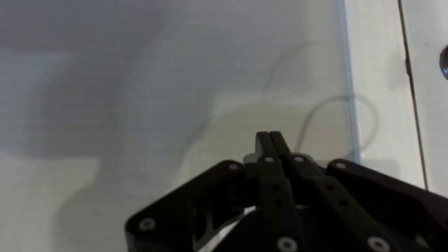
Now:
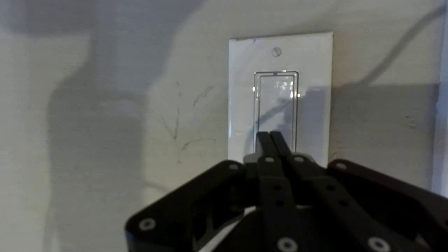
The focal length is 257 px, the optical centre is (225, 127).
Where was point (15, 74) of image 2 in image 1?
[9, 194]
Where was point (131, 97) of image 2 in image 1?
hidden
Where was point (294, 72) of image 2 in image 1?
hidden
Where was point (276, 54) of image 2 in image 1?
hidden
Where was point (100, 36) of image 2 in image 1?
[108, 165]
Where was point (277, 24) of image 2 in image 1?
hidden
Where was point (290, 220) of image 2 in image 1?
on the gripper
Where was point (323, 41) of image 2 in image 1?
hidden
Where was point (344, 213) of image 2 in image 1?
on the gripper
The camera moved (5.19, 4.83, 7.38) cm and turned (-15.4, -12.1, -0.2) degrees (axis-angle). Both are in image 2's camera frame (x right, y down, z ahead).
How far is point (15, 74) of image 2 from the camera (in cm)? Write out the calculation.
In image 1: (9, 194)
Lens distortion: small
With the camera's turn undone = (9, 194) rotated by (15.4, 12.1, 0.2) degrees = (93, 119)
Shift in x = 93 - 15 = 78 px
Pixels from centre = 93 - 225 = -132 px
Depth = (focal length * move right - pixels from centre * move ahead) / shift = (257 * 5.19 - (-132) * 7.38) / 78 = (1333.83 - (-974.16)) / 78 = 2307.99 / 78 = 29.6 cm
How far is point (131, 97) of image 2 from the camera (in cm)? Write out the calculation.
In image 1: hidden, so can't triangulate
Estimated depth ≈ 25.0 cm
